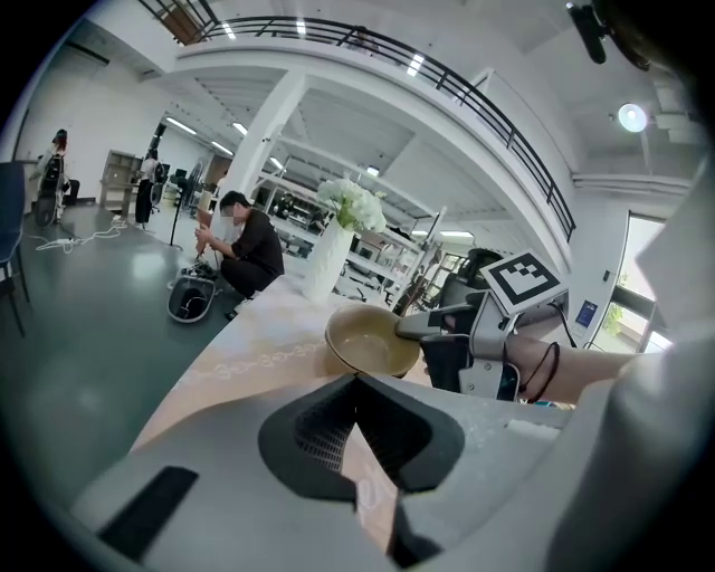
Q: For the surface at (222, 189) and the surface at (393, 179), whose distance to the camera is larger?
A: It's the surface at (393, 179).
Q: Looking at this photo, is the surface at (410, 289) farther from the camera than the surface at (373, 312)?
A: yes
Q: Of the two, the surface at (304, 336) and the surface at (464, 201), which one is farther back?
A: Looks like the surface at (464, 201).
